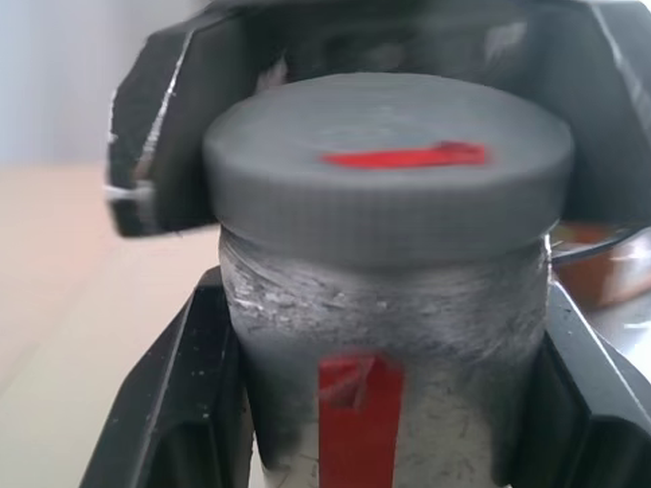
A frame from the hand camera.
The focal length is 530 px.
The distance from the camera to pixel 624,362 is seven centimetres.
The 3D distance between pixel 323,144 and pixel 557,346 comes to four centimetres.
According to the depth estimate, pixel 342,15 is ten centimetres from the camera.
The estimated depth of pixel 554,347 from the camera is seven centimetres.
